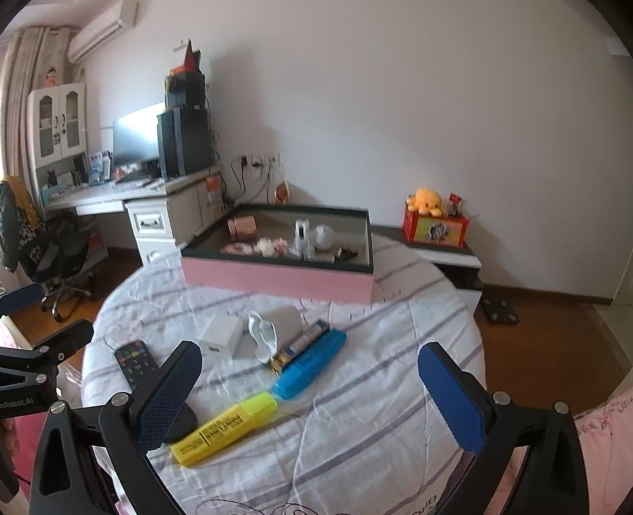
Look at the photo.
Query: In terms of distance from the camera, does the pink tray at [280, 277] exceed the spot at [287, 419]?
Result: yep
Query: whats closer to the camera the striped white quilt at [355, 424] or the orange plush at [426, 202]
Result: the striped white quilt
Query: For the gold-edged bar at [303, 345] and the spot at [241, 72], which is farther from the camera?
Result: the spot at [241, 72]
